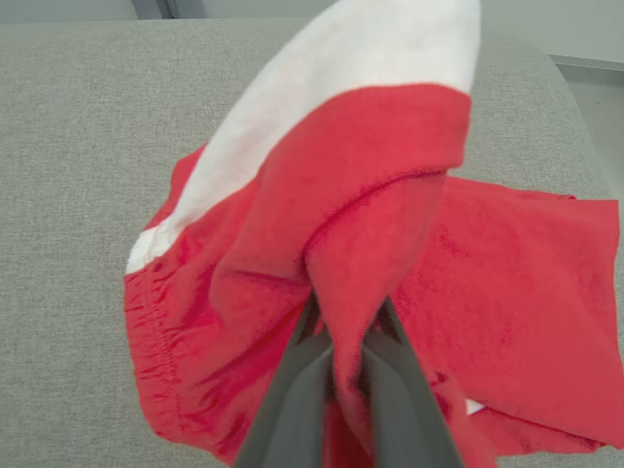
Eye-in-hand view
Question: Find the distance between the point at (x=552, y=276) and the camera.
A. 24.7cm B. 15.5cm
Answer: A

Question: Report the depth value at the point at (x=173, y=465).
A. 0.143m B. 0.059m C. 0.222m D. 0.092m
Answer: C

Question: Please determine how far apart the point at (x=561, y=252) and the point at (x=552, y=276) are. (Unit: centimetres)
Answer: 2.0cm.

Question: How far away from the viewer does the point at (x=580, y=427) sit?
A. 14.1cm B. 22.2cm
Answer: B

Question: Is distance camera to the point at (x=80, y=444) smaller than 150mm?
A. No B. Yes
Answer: A

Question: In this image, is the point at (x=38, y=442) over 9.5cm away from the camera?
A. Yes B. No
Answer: A

